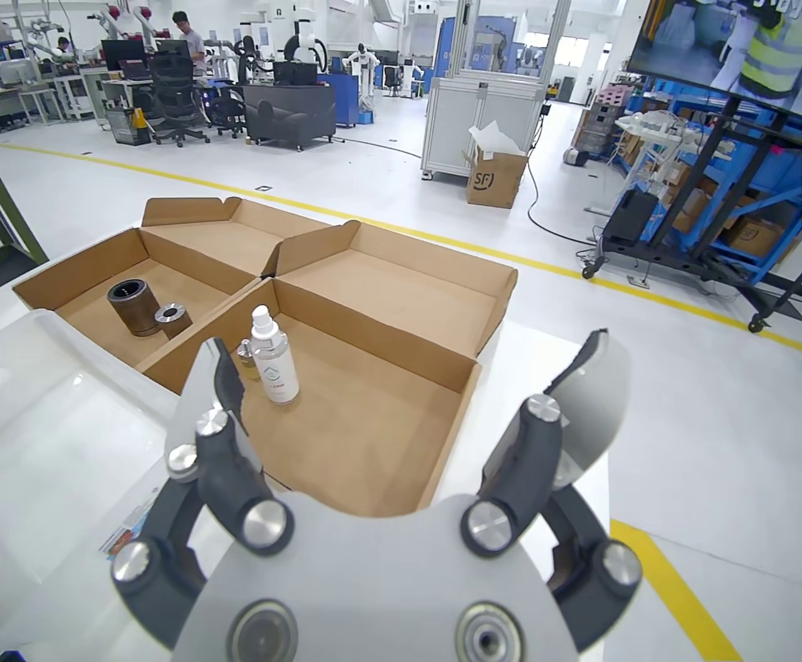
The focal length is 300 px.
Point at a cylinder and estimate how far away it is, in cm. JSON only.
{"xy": [131, 308], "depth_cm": 40.2}
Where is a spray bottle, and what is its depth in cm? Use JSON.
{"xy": [274, 363], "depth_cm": 32.4}
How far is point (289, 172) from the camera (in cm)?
296.5
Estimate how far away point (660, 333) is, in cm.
146.4
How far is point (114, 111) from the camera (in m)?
3.375
